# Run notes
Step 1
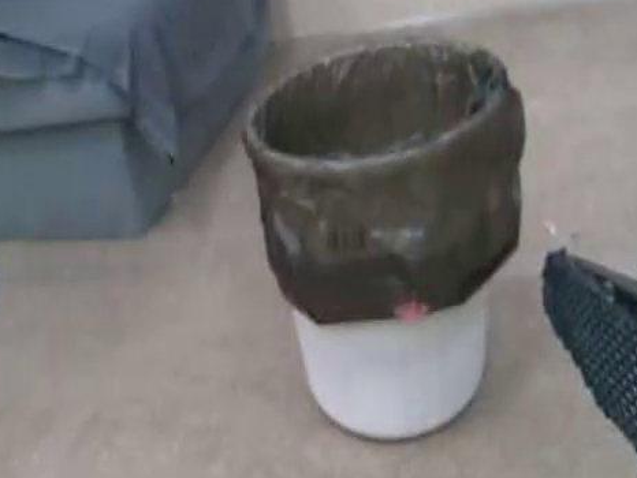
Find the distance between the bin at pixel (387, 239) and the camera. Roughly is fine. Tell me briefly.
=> Approximately 0.59 m.
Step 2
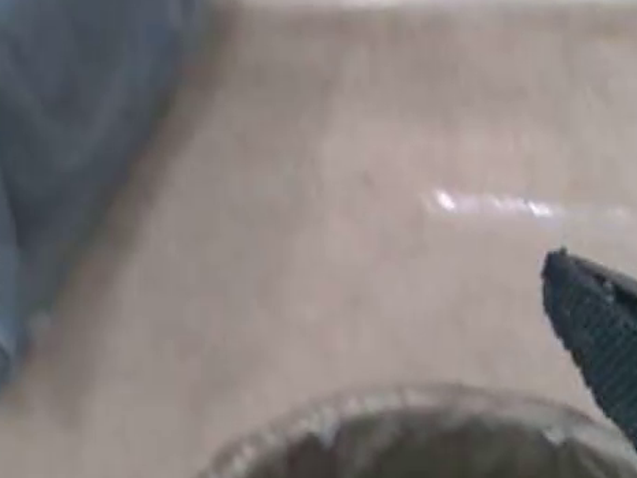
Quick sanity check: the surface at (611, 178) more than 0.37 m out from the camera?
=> yes
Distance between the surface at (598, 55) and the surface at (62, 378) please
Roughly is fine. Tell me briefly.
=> 0.81 m or so.
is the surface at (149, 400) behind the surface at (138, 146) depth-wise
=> no
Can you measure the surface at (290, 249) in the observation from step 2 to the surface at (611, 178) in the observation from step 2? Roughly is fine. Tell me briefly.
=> Somewhere around 0.37 m.
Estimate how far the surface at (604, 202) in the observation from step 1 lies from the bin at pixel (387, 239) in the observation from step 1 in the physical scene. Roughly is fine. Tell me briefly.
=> Somewhere around 0.52 m.
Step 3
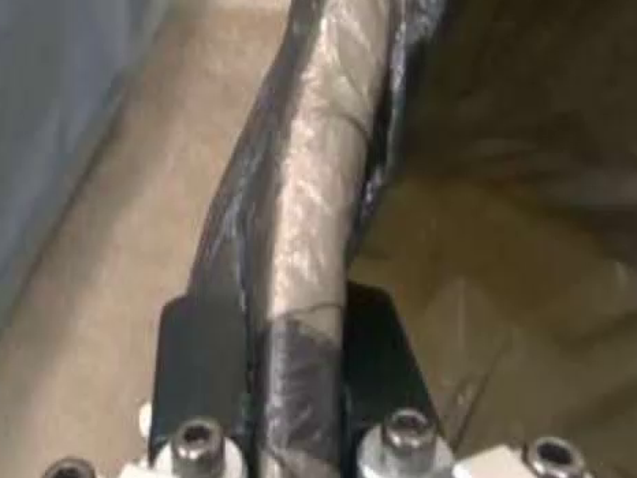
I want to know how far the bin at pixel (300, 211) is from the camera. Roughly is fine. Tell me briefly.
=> It's about 0.11 m away.
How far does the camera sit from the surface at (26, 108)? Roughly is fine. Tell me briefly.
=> Around 0.53 m.
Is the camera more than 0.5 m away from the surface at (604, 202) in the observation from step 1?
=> yes
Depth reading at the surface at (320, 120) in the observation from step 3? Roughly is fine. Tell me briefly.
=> Close to 0.12 m.
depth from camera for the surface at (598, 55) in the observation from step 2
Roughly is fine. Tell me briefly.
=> 1.04 m.
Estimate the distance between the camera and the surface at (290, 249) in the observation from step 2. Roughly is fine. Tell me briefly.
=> It's about 0.78 m away.
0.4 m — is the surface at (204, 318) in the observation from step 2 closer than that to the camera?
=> no
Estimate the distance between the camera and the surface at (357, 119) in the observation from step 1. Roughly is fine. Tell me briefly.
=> It's 0.78 m away.
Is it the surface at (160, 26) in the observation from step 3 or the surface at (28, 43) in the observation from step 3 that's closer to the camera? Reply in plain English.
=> Looks like the surface at (28, 43) in the observation from step 3.
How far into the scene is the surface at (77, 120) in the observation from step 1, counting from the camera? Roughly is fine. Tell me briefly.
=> I'd say 1.05 m.
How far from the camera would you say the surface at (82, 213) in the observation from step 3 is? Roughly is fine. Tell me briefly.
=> Roughly 0.75 m from the viewpoint.
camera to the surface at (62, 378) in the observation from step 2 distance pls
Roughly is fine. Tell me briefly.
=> About 0.66 m from the camera.
